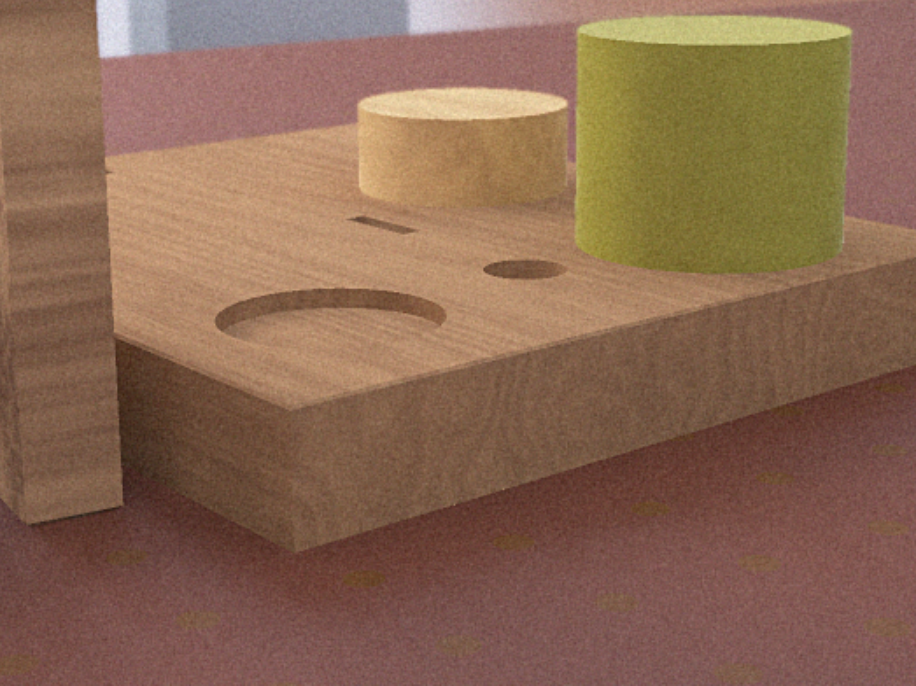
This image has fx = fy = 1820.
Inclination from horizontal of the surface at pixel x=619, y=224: 90°
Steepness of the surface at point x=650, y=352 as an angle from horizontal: 90°
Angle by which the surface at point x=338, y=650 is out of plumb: 90°
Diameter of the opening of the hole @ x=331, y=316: 1.4 inches
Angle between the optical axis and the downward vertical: 74°
